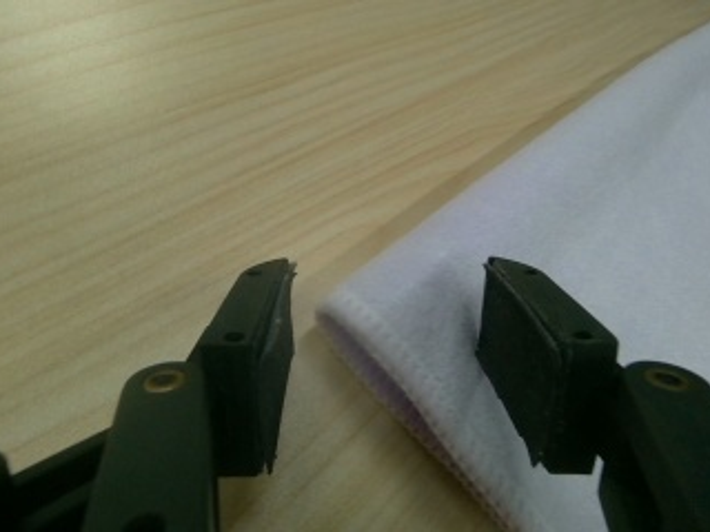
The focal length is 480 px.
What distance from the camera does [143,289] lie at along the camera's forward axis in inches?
4.43

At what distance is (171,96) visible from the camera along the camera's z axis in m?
0.144

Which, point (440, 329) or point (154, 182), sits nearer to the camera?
point (440, 329)

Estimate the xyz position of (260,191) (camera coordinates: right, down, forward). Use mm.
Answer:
(-27, -21, 136)

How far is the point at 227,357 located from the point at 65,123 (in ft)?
0.330

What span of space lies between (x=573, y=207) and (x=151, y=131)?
131 mm

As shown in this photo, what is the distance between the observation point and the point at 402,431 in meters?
0.098

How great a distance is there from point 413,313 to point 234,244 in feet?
0.171

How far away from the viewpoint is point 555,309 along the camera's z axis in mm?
79

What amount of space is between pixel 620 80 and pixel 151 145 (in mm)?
193

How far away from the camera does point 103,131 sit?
0.430ft

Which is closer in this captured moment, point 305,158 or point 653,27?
point 305,158

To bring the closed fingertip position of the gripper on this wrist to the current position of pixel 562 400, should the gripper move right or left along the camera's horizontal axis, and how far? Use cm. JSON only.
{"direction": "right", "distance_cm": 2.4}

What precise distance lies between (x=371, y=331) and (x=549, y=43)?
7.53 inches

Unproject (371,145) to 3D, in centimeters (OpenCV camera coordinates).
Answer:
(0.5, -3.9, 15.7)

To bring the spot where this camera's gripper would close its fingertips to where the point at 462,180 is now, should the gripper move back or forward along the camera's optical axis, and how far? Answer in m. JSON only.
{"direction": "forward", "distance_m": 0.046}

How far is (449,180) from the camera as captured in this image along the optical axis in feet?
0.520

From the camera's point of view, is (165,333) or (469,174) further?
(469,174)

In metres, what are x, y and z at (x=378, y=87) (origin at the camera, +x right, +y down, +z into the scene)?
(0.008, -0.064, 0.172)

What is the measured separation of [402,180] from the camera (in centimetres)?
15.3

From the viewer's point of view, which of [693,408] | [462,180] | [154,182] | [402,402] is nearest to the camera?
[693,408]

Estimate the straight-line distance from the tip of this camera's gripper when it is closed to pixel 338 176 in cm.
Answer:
4.9

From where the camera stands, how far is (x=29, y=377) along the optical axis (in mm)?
97

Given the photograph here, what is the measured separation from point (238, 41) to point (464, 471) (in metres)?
0.151

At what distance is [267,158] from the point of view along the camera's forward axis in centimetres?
14.2

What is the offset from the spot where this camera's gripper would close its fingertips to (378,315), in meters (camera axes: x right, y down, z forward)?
(-0.002, 0.003, -0.016)

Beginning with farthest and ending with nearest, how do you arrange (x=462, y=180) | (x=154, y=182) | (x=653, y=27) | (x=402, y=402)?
1. (x=653, y=27)
2. (x=462, y=180)
3. (x=154, y=182)
4. (x=402, y=402)
